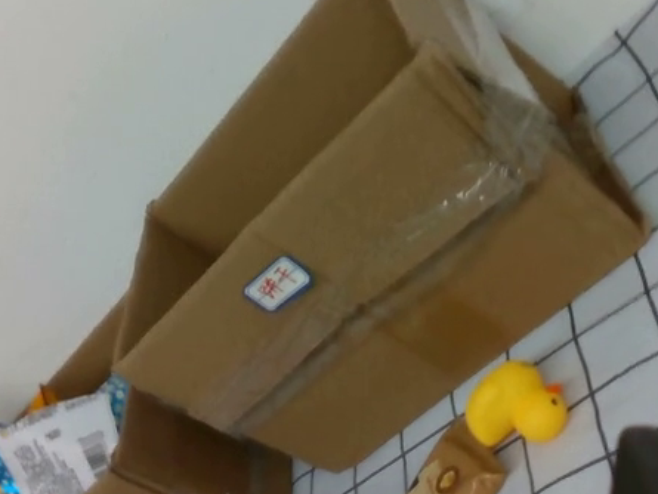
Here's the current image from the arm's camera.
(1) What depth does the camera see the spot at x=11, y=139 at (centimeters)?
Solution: From the viewpoint of this photo, the spot at x=11, y=139 is 65.3 cm away.
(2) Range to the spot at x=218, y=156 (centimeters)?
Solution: The distance from the camera to the spot at x=218, y=156 is 64.5 cm.
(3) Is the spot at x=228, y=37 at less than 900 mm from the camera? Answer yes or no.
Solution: Yes.
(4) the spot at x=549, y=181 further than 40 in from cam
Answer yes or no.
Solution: No.
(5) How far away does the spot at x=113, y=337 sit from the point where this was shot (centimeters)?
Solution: The spot at x=113, y=337 sits 76.3 cm from the camera.
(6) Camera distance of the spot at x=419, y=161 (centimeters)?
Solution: Relative to the camera, the spot at x=419, y=161 sits at a depth of 46.6 cm.
